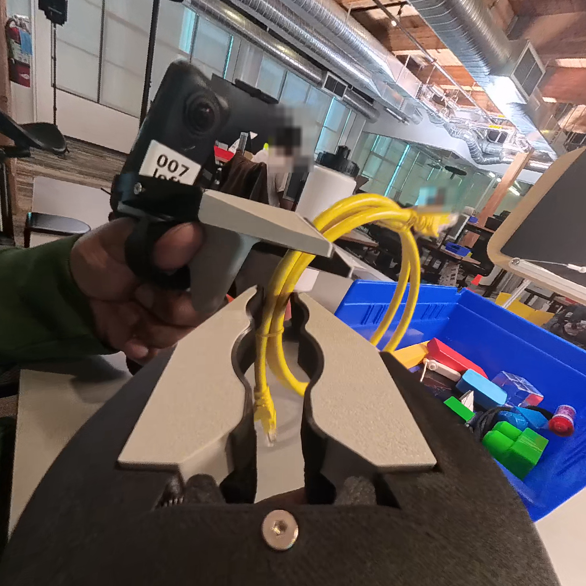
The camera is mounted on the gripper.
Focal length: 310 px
Between the spot at column 120, row 263 and the spot at column 93, row 190, how much farther out is the latter? (in centimetres) A rough figure will do.
42 cm.
Which one is more distant from the lens: the spot at column 424, row 479 or the spot at column 580, row 364?
The spot at column 580, row 364.
The spot at column 171, row 153 is how far from the camera? (in centimetres) A rough figure will do.
22 cm.
how far away is the spot at column 171, row 153 from the spot at column 76, row 42
(in centimetres) A rough figure will do.
648 cm.
Which is nearer to the camera, would you say: the spot at column 377, row 452 or the spot at column 76, row 42?
The spot at column 377, row 452.
Work out how far the spot at column 424, row 479 is from the spot at column 93, row 190. (in centimetres) A rough figure will do.
73 cm.
How far does the spot at column 120, row 263 sit from the spot at column 580, row 364? (in centimetres) A rough figure will do.
51 cm.
